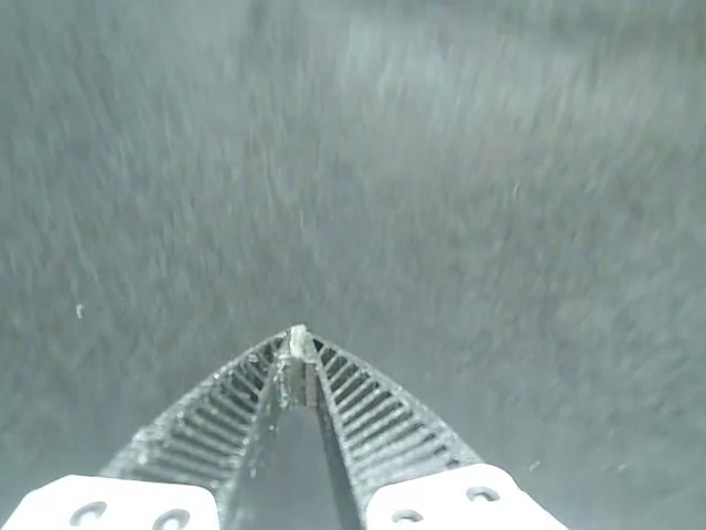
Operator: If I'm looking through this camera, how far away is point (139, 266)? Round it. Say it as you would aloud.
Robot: Six inches
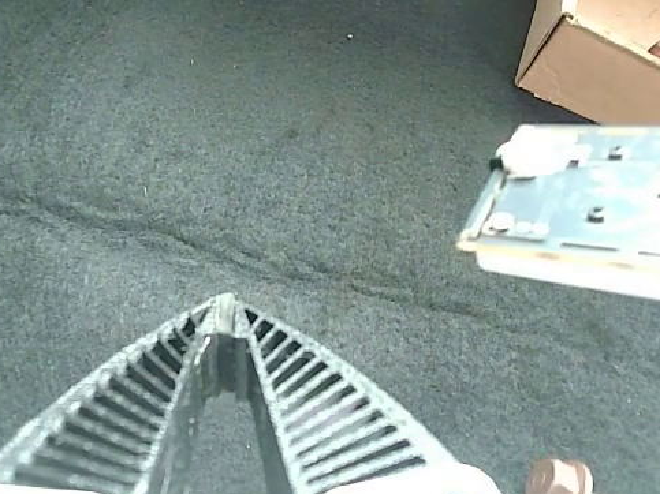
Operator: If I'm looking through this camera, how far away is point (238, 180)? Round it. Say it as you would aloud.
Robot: Ten inches
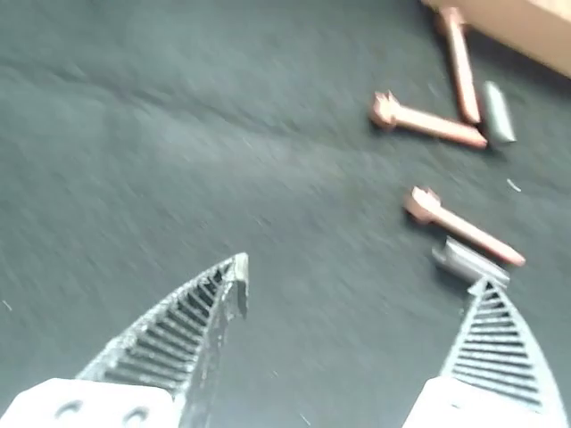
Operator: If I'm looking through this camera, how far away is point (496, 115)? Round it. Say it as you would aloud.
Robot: Ten inches
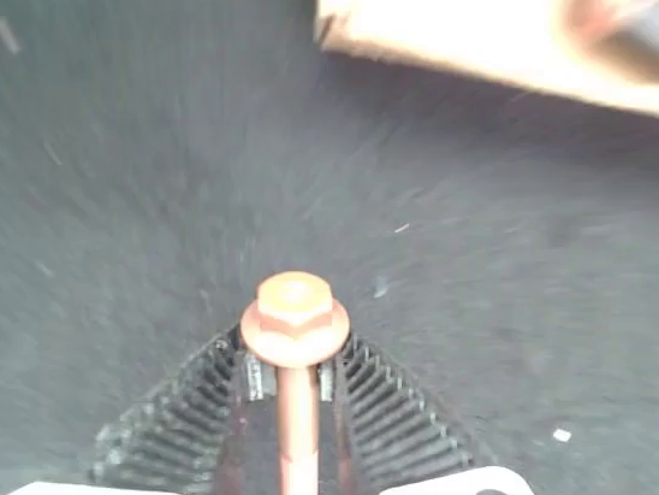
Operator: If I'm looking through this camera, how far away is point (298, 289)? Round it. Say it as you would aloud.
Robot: Four inches
